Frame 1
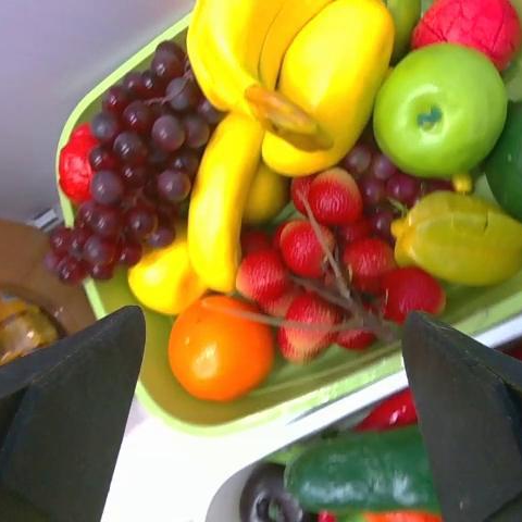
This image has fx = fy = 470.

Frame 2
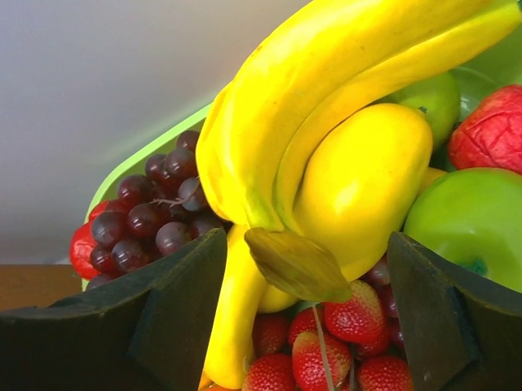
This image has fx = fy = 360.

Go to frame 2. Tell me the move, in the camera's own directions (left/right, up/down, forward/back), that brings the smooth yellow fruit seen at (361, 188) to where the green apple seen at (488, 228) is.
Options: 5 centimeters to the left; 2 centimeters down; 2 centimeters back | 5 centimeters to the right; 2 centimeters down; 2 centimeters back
5 centimeters to the right; 2 centimeters down; 2 centimeters back
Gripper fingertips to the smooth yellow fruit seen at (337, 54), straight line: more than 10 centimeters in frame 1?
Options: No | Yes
Yes
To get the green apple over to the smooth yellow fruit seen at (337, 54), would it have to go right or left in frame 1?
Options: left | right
left
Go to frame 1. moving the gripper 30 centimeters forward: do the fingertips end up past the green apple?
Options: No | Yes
Yes
